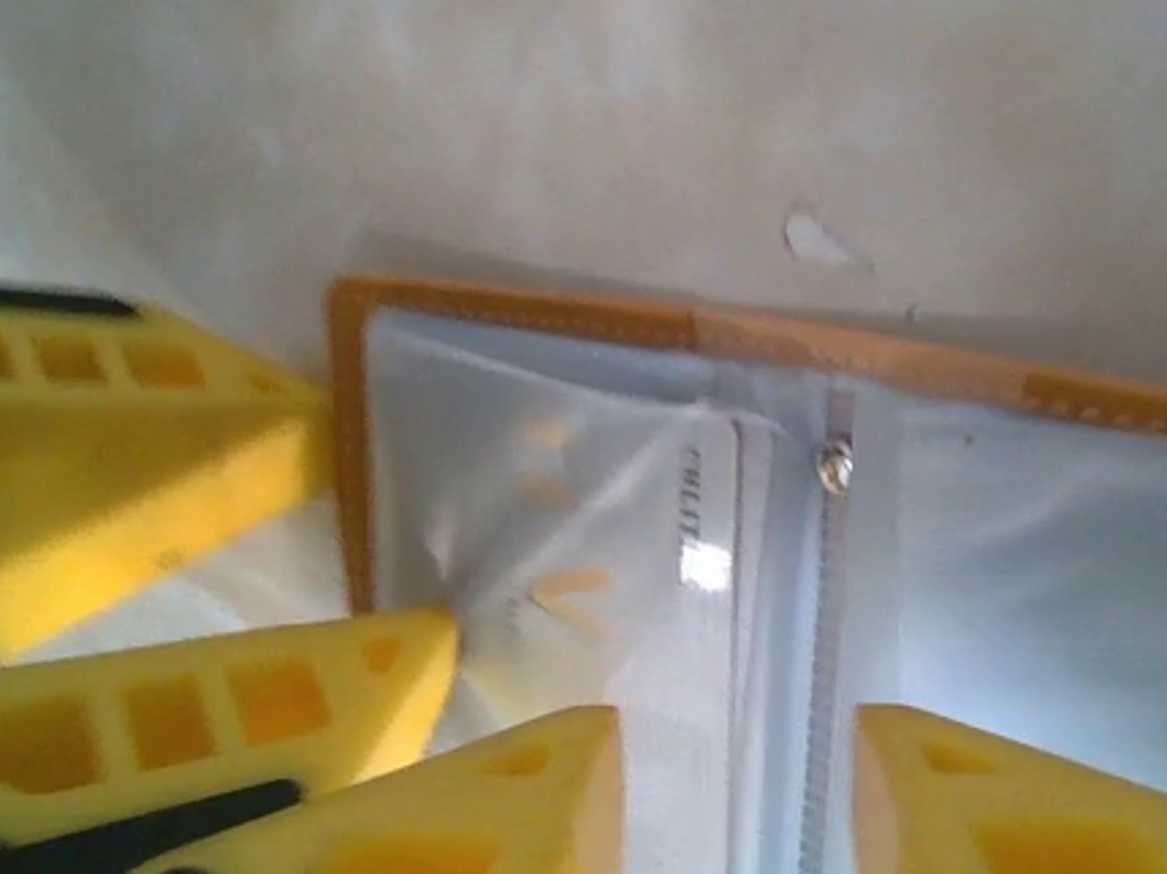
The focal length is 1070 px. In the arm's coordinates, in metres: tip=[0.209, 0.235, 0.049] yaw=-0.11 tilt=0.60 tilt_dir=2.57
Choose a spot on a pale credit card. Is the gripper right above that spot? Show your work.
Pale credit card: pixel (701, 508)
Where the gripper would land: (905, 603)
Offset right in the image: about -0.024 m
Offset up in the image: about 0.009 m
Image right, in the arm's axes = (cos(yaw), sin(yaw)) = (cos(-0.11), sin(-0.11)) = (0.994, -0.110)
Image up, in the arm's axes = (-sin(yaw), cos(yaw)) = (0.110, 0.994)
Move = offset right * image right + offset up * image up = -0.024 * (0.994, -0.110) + 0.009 * (0.110, 0.994) = (-0.023, 0.012) m
New position = tip + move = (0.209, 0.235) + (-0.023, 0.012) = (0.186, 0.247) m
Length of the move = sqrt((-0.023)^2 + 0.012^2) = 0.026 m
Lined up (within 0.02 m)? 0.026 >= 0.02, so no
